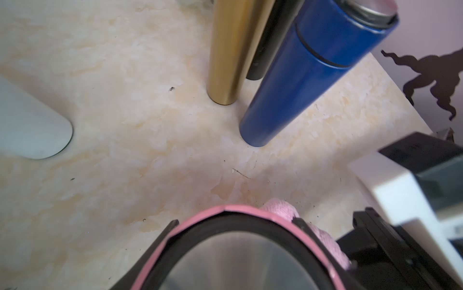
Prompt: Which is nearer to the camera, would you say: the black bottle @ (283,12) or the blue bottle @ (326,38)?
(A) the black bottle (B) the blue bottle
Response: (B)

